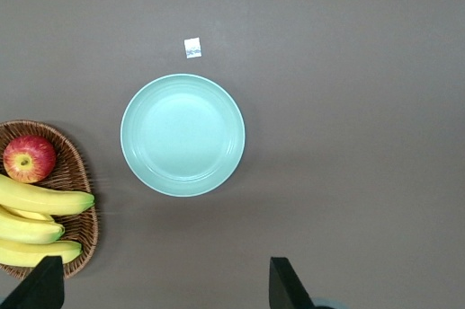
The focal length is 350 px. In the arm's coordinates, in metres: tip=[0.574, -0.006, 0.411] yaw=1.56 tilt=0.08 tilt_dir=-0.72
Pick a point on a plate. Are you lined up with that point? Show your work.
Plate: at (182, 123)
Going straight down, the gripper lands at: (196, 133)
Error right in the image ≈ -0.023 m
Error up in the image ≈ 0.017 m
Image right, in the arm's axes = (cos(yaw), sin(yaw)) = (cos(1.56), sin(1.56)) = (0.011, 1.000)
Image up, in the arm's axes = (-sin(yaw), cos(yaw)) = (-1.000, 0.011)
Move = error right × image right + error up × image up = -0.023 × (0.011, 1.000) + 0.017 × (-1.000, 0.011) = (-0.017, -0.023) m
Goal = tip + move = (0.574, -0.006) + (-0.017, -0.023) = (0.557, -0.029) m
Length of the move = √((-0.017)² + (-0.023)²) = 0.029 m
Lined up (within 0.02 m)? 0.029 ≥ 0.02, so no
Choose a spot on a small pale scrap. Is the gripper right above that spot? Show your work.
Small pale scrap: at (192, 43)
Going straight down, the gripper lands at: (196, 133)
Error right in the image ≈ -0.005 m
Error up in the image ≈ 0.145 m
Image right, in the arm's axes = (cos(yaw), sin(yaw)) = (cos(1.56), sin(1.56)) = (0.011, 1.000)
Image up, in the arm's axes = (-sin(yaw), cos(yaw)) = (-1.000, 0.011)
Move = error right × image right + error up × image up = -0.005 × (0.011, 1.000) + 0.145 × (-1.000, 0.011) = (-0.145, -0.003) m
Goal = tip + move = (0.574, -0.006) + (-0.145, -0.003) = (0.429, -0.009) m
Length of the move = √((-0.145)² + (-0.003)²) = 0.145 m
Lined up (within 0.02 m)? 0.145 ≥ 0.02, so no
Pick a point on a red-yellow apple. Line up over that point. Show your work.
Red-yellow apple: at (30, 155)
Going straight down, the gripper lands at: (196, 133)
Error right in the image ≈ -0.250 m
Error up in the image ≈ -0.021 m
Image right, in the arm's axes = (cos(yaw), sin(yaw)) = (cos(1.56), sin(1.56)) = (0.011, 1.000)
Image up, in the arm's axes = (-sin(yaw), cos(yaw)) = (-1.000, 0.011)
Move = error right × image right + error up × image up = -0.250 × (0.011, 1.000) + (-0.021) × (-1.000, 0.011) = (0.018, -0.250) m
Goal = tip + move = (0.574, -0.006) + (0.018, -0.250) = (0.592, -0.256) m
Length of the move = √(0.018² + (-0.250)²) = 0.251 m
Lined up before moving (within 0.02 m)? 0.251 ≥ 0.02, so no
